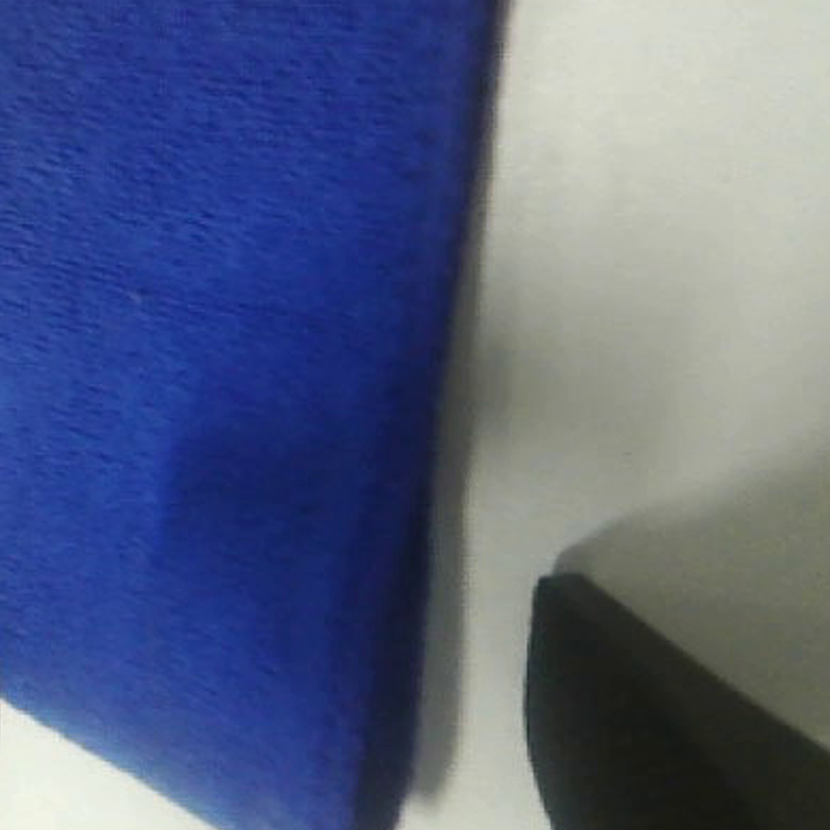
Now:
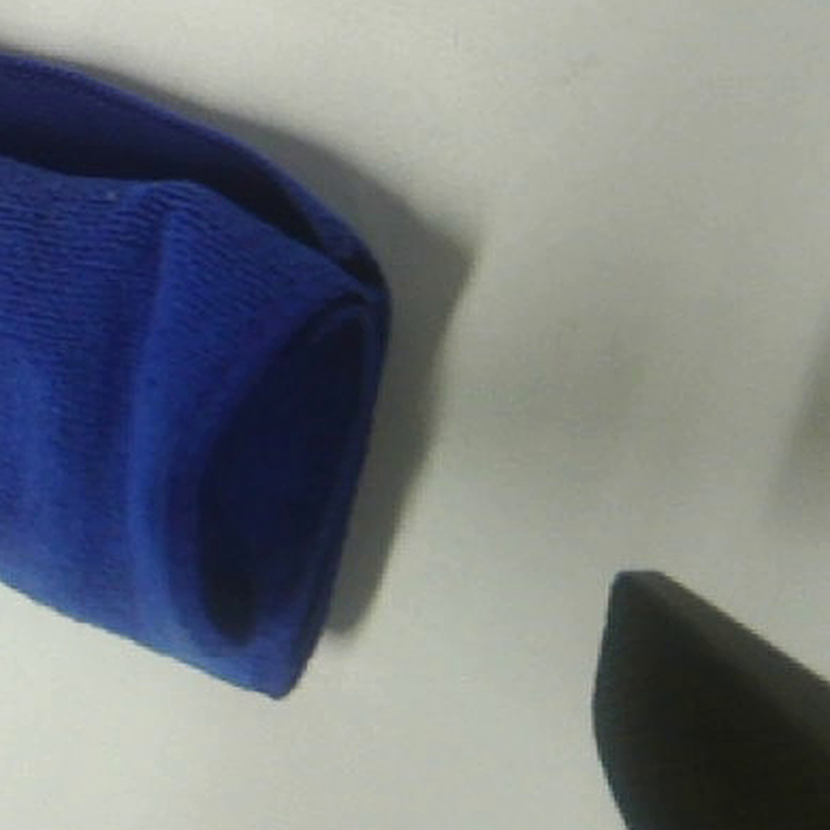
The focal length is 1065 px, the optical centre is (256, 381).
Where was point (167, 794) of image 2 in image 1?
[102, 797]
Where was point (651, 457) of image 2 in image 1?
[711, 355]
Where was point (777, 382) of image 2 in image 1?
out of view
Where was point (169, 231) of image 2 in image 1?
moved
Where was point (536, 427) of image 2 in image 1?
[530, 317]
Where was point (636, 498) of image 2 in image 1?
[689, 418]
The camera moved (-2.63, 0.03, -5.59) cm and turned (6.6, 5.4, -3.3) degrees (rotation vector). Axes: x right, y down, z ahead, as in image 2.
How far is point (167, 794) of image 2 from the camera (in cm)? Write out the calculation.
Same point in image 1: (102, 797)
Lens distortion: small
Without the rotation = (102, 797) rotated by (-6.6, -5.4, 3.3) degrees = (-43, 942)
Disparity in x = -43 - 167 = -210 px
Pixels from centre = -43 - 256 = -299 px
Depth = (focal length · move right - pixels from centre · move ahead) / disparity = (1065 · (-2.63) - (-299) · (-5.59)) / (-210) = (-2800.95 - 1671.41) / (-210) = -4472.36 / (-210) = 21.3 cm
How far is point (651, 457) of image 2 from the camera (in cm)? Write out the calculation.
Same point in image 1: (711, 355)
Lens distortion: small
Without the rotation = (711, 355) rotated by (-6.6, -5.4, 3.3) degrees = (596, 499)
Disparity in x = 596 - 651 = -55 px
Pixels from centre = 596 - 256 = 340 px
Depth = (focal length · move right - pixels from centre · move ahead) / disparity = (1065 · (-2.63) - 340 · (-5.59)) / (-55) = (-2800.95 - (-1900.6)) / (-55) = -900.35 / (-55) = 16.4 cm
